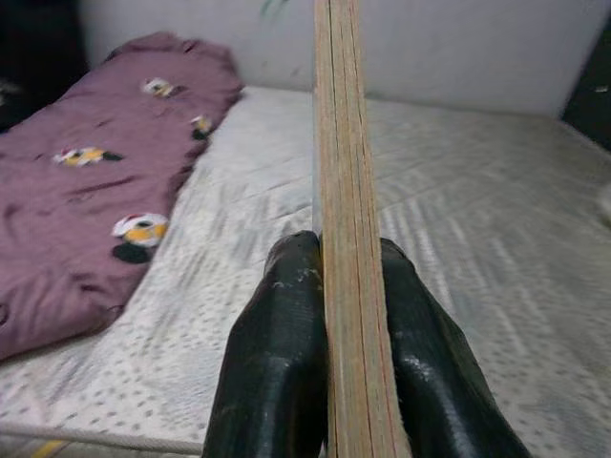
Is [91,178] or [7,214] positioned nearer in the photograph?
[7,214]

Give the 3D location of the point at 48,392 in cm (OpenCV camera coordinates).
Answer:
(-30.0, 18.8, 44.6)

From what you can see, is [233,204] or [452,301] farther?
[233,204]

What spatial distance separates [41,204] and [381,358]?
0.81 metres

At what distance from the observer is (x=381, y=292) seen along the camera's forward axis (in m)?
0.07

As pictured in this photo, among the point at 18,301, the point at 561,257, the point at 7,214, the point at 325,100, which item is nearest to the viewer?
the point at 325,100

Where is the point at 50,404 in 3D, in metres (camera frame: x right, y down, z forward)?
(-0.291, 0.197, 0.436)

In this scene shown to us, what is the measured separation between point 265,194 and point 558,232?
0.64 metres

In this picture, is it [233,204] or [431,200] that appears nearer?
[233,204]

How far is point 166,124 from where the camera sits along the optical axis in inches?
40.56

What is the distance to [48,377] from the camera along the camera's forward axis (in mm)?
461

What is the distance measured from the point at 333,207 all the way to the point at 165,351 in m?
0.50

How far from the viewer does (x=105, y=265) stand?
58.4 centimetres

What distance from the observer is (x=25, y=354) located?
0.48 m

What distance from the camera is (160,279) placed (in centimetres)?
61.0

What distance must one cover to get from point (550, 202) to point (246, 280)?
0.77 meters

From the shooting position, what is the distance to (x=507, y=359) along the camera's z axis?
538 millimetres

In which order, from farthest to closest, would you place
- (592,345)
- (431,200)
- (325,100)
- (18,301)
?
(431,200), (592,345), (18,301), (325,100)

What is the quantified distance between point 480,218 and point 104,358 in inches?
29.49

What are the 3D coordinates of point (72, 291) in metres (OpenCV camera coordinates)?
(-0.308, 0.081, 0.503)

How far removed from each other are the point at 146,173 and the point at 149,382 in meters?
0.49

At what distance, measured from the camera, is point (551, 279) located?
69.8cm

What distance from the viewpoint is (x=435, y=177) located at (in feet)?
3.23
